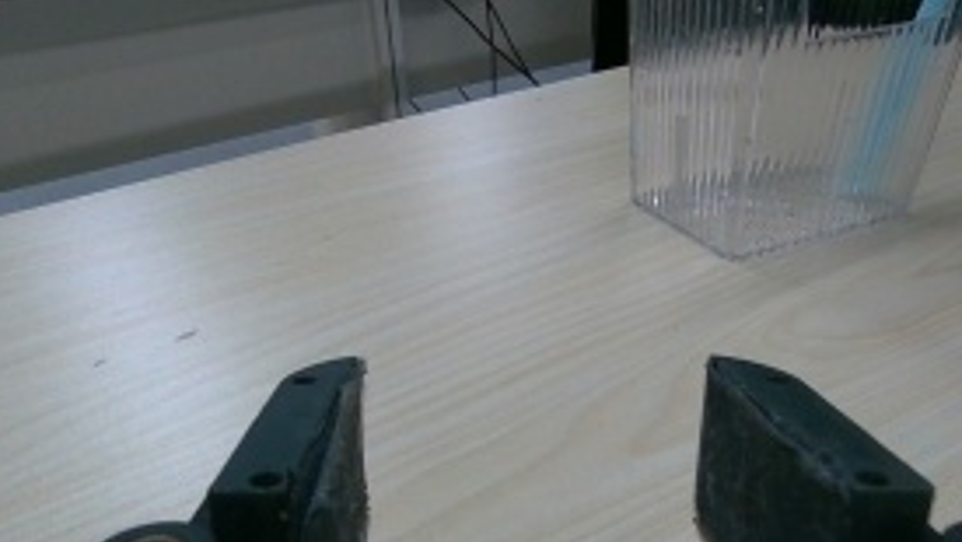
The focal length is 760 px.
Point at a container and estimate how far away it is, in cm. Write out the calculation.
Pixel: (764, 134)
Edge pixels: (631, 99), (946, 99)
Apparent span = 946 - 631 = 315 px
True span: about 12.3 cm
Distance = focal length * true span / apparent span = 760 * 12.3 / 315 = 29.7 cm
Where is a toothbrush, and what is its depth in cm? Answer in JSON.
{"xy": [900, 82], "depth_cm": 28.9}
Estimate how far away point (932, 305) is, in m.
0.275
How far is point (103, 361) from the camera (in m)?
0.280
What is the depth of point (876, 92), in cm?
28.7
